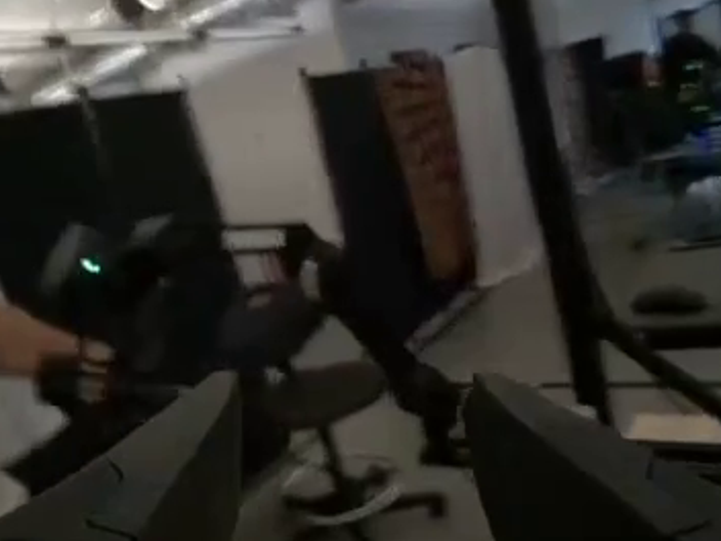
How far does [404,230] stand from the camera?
13.039 ft

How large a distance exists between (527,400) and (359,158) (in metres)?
3.677

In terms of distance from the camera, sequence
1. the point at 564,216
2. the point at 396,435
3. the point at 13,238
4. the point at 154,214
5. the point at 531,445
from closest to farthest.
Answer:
the point at 531,445 → the point at 564,216 → the point at 13,238 → the point at 154,214 → the point at 396,435

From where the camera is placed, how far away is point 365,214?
3.720 m

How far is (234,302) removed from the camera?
101.00 inches

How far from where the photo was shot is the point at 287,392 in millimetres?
2289

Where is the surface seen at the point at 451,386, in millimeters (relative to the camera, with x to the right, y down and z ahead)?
(138, 179, 1044)

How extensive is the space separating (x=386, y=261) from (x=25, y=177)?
2157 mm

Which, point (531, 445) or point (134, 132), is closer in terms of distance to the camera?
point (531, 445)

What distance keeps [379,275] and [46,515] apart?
12.241 ft

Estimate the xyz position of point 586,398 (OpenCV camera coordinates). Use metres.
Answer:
(0.293, 0.168, 0.898)

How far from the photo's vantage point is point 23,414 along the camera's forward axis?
1896 mm

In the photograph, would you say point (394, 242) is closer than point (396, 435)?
No

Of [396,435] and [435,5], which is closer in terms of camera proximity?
[396,435]

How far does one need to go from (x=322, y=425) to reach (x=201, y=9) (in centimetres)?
410.8

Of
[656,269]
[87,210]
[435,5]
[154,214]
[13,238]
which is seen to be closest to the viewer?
[656,269]

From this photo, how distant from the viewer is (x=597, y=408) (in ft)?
2.950

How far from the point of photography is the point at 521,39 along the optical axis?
805 millimetres

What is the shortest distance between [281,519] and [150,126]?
1587 millimetres

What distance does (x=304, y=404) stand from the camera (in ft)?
7.098

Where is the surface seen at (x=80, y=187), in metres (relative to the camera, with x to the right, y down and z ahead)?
(-0.973, -0.289, 2.233)

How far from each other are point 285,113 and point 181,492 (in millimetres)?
5163

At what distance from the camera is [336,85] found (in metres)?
3.674
